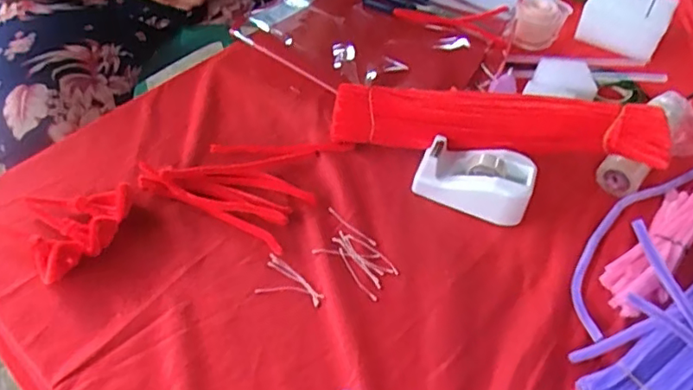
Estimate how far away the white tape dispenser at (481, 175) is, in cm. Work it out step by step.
Edges: (422, 156), (532, 196)
Physical size ≈ 10.3 cm
Apparent size = √((532 − 422)² + (196 − 156)²) = 117 px
Focal length ≈ 570 px
Distance = focal length × physical size / apparent size = 570 × 10.3 / 117 = 50.2 cm
